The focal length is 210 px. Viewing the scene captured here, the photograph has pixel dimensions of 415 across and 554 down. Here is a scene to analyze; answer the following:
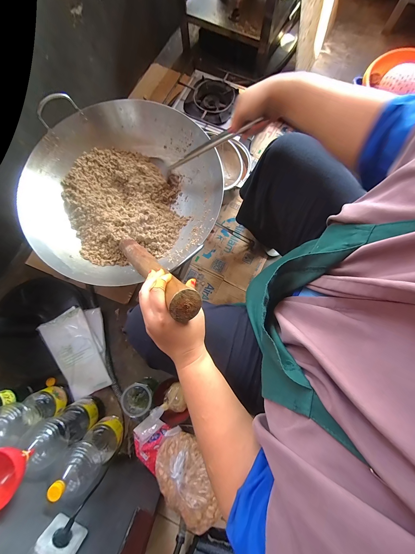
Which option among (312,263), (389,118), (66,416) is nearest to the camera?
(312,263)

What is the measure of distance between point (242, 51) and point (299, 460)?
1508mm

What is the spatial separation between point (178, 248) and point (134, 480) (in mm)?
732

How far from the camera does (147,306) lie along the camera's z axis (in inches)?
11.79

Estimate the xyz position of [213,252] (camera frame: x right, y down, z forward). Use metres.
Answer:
(0.027, -0.103, 0.891)

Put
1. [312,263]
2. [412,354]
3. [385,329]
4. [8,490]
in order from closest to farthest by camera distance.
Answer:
[412,354]
[385,329]
[312,263]
[8,490]

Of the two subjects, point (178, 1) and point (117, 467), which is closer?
point (117, 467)

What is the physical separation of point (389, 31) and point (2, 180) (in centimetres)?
196.4

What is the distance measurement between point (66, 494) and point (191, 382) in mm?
532

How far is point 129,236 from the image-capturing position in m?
0.67

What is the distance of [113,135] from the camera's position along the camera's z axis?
72.1 cm

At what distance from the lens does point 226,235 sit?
90.2 cm

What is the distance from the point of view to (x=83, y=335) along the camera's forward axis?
0.77 metres

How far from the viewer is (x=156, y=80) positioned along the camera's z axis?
1.05 metres

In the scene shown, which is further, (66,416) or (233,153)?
(233,153)

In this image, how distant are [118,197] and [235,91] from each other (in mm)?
673

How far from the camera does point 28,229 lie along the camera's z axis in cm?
58.6

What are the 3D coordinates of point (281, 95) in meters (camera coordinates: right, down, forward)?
(0.124, -0.306, 0.357)

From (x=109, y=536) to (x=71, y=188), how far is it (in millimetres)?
946

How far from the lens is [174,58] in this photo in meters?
1.18

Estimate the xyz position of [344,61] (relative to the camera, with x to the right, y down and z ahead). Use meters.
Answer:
(0.725, -1.139, 1.123)

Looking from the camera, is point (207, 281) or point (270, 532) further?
point (207, 281)

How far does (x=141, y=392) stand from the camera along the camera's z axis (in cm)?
66.0
